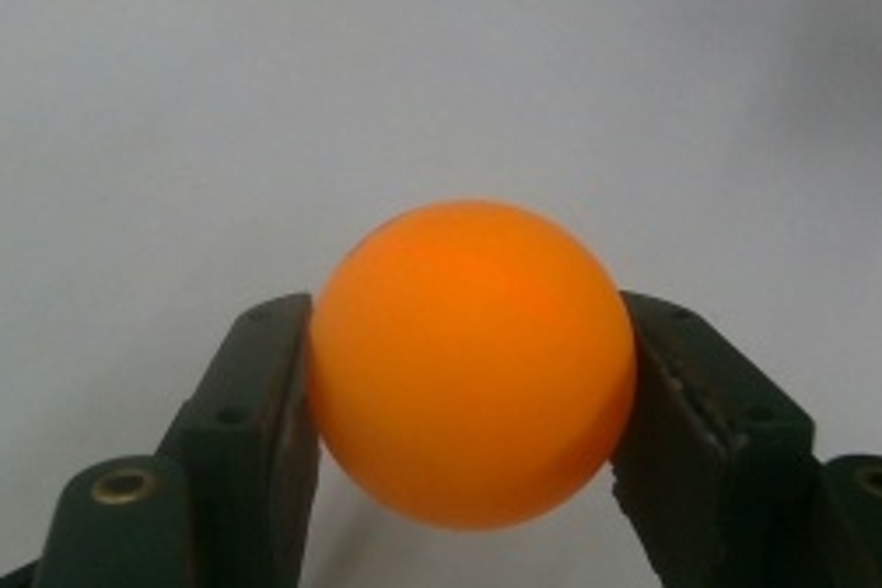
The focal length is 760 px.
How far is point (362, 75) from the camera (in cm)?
20.2
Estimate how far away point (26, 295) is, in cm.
15.4
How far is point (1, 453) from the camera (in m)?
0.137
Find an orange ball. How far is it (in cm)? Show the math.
Pixel: (474, 337)
Edges: (356, 249), (586, 479)
Apparent size = √((586 - 356)² + (479 - 249)²) = 325 px
Physical size ≈ 3.2 cm
Depth = focal length · physical size / apparent size = 760 · 3.2 / 325 = 7.5 cm
